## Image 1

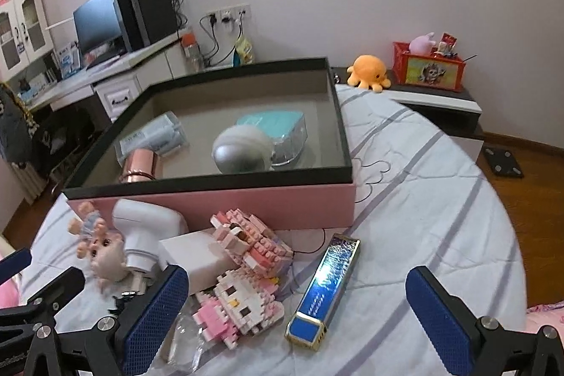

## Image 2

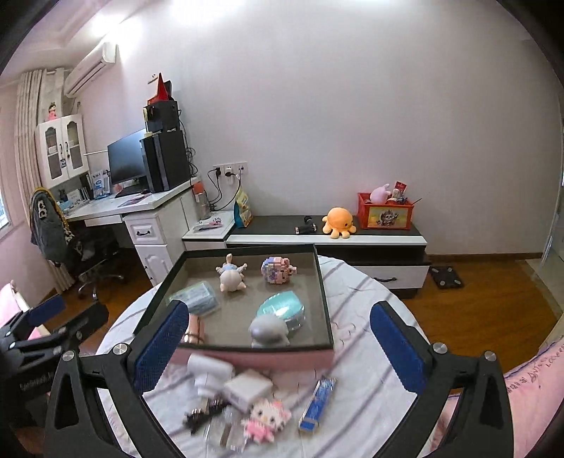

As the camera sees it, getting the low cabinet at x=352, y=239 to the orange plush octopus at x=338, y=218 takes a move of 3 in left, 5 in up and 1 in forward.
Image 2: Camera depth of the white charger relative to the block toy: closer.
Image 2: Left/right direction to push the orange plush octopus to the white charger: left.
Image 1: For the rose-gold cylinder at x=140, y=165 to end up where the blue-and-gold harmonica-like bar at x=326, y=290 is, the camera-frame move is 7 in right, 3 in down and 2 in back.
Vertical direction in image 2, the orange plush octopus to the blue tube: down.
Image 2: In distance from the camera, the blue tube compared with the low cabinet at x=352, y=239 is closer.
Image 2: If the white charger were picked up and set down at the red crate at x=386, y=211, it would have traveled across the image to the right.
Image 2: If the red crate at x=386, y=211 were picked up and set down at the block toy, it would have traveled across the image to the left.
